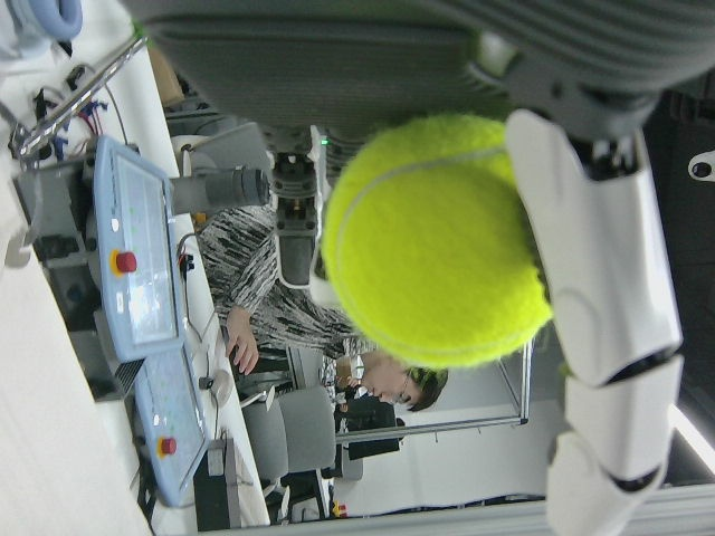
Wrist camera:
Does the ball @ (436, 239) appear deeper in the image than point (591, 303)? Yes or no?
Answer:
Yes.
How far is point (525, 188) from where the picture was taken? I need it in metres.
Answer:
0.097
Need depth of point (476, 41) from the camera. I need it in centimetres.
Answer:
8.8
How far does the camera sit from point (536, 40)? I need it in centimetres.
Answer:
7.3
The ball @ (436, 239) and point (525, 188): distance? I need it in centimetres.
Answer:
2.6
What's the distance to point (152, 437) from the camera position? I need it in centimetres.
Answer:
78.1
